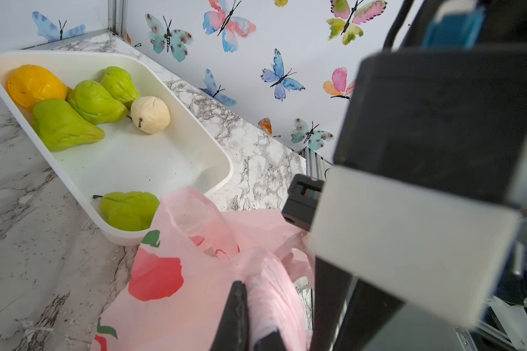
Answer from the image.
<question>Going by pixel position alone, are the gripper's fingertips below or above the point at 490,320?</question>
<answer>The gripper's fingertips appear above the point at 490,320 in the photo.</answer>
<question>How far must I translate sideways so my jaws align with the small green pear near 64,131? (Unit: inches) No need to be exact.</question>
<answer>That's 10 inches left.</answer>
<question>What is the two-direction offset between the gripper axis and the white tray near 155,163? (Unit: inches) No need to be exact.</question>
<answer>You'd move 7 inches left and 3 inches down.</answer>
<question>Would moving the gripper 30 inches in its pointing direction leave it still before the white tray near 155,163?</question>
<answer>no</answer>
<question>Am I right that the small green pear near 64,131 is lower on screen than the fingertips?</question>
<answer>No.</answer>
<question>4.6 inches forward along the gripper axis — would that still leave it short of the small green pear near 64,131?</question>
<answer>yes</answer>
